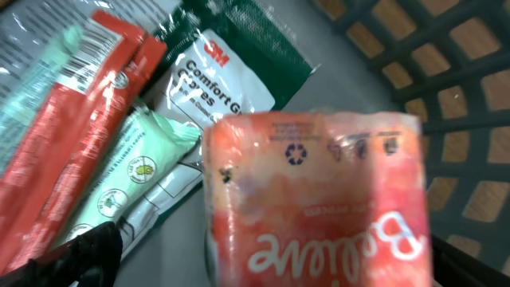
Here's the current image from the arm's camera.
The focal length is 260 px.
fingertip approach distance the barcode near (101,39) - 5.0 cm
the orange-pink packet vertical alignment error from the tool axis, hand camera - up: 3.1 cm
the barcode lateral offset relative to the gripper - left: 6.7 cm
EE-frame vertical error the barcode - up: 6.4 cm
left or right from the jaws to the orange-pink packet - right
